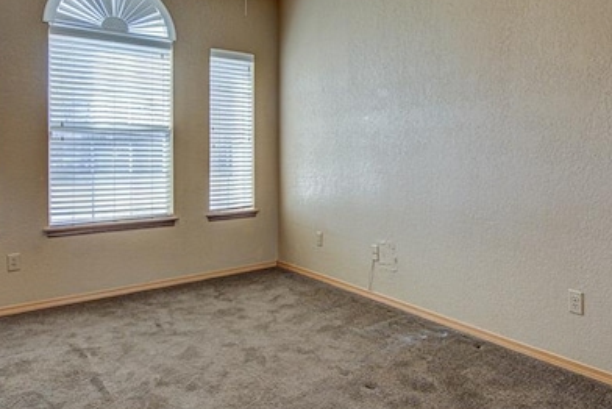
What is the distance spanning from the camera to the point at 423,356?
9.04 feet

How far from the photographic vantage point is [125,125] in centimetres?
405

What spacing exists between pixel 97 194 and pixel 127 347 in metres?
1.44

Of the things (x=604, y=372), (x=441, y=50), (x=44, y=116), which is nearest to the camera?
(x=604, y=372)

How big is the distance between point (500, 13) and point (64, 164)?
3270 millimetres

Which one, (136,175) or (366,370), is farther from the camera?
(136,175)

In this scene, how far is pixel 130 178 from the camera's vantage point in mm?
4132

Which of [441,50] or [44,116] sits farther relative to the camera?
[44,116]

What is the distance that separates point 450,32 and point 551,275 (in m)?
1.62

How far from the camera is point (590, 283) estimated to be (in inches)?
95.0

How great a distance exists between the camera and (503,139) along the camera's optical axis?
2.77m

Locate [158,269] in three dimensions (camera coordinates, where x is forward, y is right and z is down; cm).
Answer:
(430, -123, 53)

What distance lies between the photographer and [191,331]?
10.7ft

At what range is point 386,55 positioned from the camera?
11.6 feet

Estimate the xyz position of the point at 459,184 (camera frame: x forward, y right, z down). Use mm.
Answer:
(3066, 997, -130)

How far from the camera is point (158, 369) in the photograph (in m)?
2.74

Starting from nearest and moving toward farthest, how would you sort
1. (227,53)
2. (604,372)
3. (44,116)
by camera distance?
1. (604,372)
2. (44,116)
3. (227,53)

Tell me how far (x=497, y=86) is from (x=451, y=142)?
477 mm

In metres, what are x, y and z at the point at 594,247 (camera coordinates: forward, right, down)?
(2.39, 1.47, 0.22)

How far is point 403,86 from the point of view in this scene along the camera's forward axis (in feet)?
11.2

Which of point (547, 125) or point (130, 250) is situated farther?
point (130, 250)

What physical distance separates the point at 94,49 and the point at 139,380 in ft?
8.41

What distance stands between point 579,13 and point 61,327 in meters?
3.66
